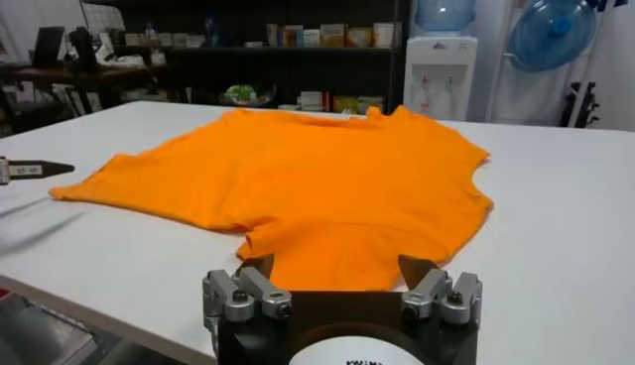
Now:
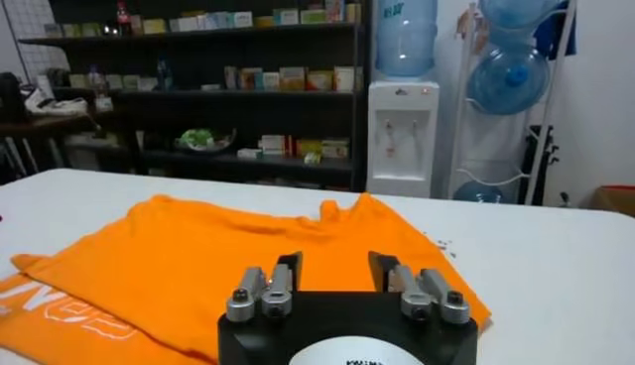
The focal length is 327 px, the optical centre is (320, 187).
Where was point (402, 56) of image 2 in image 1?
[442, 9]
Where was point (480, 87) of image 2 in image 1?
[521, 41]
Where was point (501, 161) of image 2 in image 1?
[537, 120]
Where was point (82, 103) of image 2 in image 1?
[140, 58]
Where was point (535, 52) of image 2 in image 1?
[583, 3]
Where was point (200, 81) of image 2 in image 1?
[244, 39]
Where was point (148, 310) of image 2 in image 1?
[240, 173]
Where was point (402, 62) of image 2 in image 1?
[442, 16]
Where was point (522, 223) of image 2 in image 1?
[536, 136]
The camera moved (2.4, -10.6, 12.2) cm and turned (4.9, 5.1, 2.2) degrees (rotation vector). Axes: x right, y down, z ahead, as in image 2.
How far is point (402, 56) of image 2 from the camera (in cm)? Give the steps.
Match in image 1: (442, 9)
Lens distortion: small
Without the rotation = (442, 9) rotated by (-4.9, -5.1, -2.2) degrees = (400, 44)
Disparity in y = 44 − 56 = -12 px
Pixels from centre = 44 − 187 = -143 px
Depth = (focal length × move down − pixels from centre × move ahead) ÷ disparity = (327 × (-10.6) − (-143) × 12.2) ÷ (-12) = (-3466.2 − (-1744.6)) ÷ (-12) = -1721.6 ÷ (-12) = 143.5 cm
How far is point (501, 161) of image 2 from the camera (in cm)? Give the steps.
Match in image 1: (537, 120)
Lens distortion: small
Without the rotation = (537, 120) rotated by (-4.9, -5.1, -2.2) degrees = (493, 144)
Disparity in y = 144 − 161 = -17 px
Pixels from centre = 144 − 187 = -43 px
Depth = (focal length × move down − pixels from centre × move ahead) ÷ disparity = (327 × (-10.6) − (-43) × 12.2) ÷ (-17) = (-3466.2 − (-524.6)) ÷ (-17) = -2941.6 ÷ (-17) = 173.0 cm
